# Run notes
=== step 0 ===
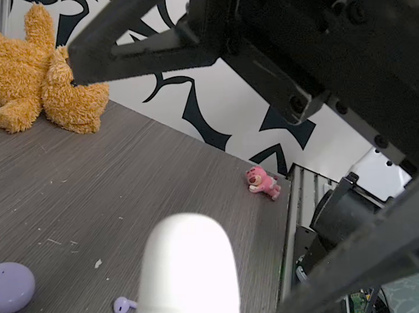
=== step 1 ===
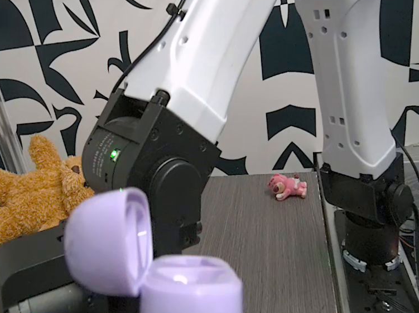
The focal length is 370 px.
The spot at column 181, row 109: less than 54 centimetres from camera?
yes
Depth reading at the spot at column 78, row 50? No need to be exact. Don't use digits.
seventy-nine centimetres
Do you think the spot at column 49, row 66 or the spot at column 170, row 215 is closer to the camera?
the spot at column 170, row 215
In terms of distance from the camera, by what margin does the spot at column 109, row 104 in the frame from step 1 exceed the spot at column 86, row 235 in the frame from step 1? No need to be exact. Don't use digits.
seventeen centimetres
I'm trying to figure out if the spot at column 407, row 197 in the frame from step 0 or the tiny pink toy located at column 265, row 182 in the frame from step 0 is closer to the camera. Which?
the spot at column 407, row 197 in the frame from step 0
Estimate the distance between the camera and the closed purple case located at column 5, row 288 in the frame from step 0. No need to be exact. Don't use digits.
thirty-three centimetres
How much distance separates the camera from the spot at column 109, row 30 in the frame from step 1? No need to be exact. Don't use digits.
seventy-seven centimetres
